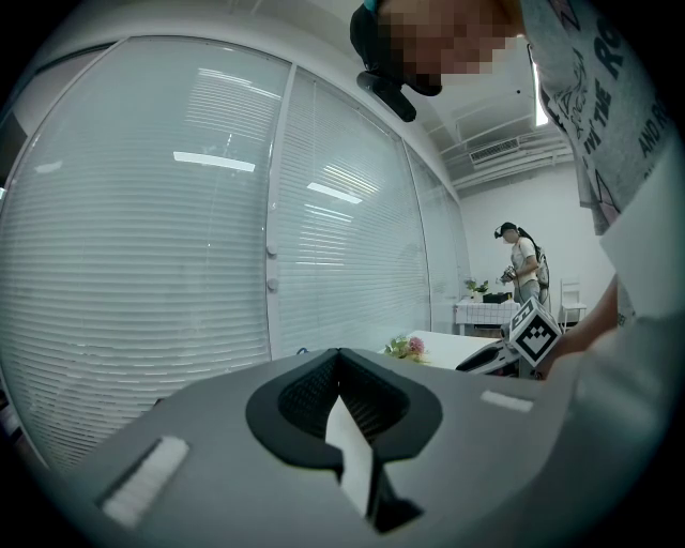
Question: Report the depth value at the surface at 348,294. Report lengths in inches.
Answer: 24.4

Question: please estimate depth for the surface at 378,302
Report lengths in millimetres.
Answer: 731

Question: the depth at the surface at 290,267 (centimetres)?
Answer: 48.4

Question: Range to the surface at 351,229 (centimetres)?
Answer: 66.5

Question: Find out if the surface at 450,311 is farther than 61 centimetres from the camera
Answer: Yes.

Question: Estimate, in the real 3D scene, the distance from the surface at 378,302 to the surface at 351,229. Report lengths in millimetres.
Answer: 354

